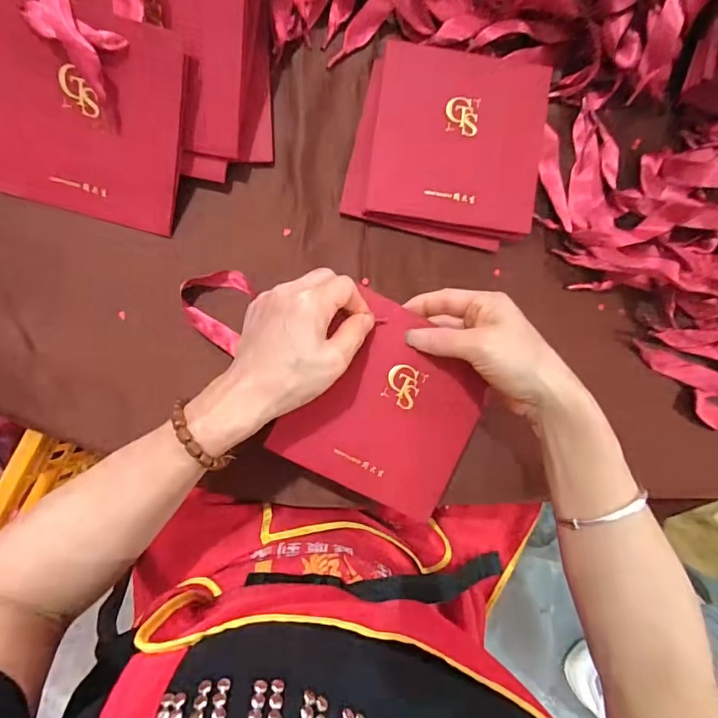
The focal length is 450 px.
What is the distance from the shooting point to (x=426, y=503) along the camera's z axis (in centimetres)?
34.4

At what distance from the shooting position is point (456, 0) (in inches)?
14.83

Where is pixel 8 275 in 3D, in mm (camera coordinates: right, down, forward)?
(-272, -65, 347)

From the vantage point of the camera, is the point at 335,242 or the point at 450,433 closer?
the point at 450,433

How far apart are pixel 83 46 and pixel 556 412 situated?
15.15 inches

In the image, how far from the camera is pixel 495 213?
1.213 ft

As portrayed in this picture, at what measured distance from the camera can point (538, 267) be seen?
401 millimetres

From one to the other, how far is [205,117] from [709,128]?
436 millimetres

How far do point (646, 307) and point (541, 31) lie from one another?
0.257 meters

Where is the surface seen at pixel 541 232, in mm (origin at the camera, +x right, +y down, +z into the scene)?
(161, -112, 394)

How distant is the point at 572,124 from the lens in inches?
15.81

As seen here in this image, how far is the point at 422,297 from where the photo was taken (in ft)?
1.077

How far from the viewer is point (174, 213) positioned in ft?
1.178

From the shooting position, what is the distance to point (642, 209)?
15.25 inches

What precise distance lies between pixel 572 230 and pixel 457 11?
0.688 ft

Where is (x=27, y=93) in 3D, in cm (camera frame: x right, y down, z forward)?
(-23.3, -18.7, 31.5)

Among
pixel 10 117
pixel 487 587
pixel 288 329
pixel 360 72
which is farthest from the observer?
pixel 487 587

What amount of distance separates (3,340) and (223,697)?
0.319 metres

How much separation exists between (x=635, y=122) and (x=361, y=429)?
37.7 cm

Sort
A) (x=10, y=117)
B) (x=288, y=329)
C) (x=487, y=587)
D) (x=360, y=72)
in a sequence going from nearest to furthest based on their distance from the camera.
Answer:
(x=288, y=329), (x=10, y=117), (x=360, y=72), (x=487, y=587)

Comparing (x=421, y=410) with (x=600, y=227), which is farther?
(x=600, y=227)

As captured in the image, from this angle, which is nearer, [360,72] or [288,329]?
[288,329]

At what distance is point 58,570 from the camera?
24.5cm
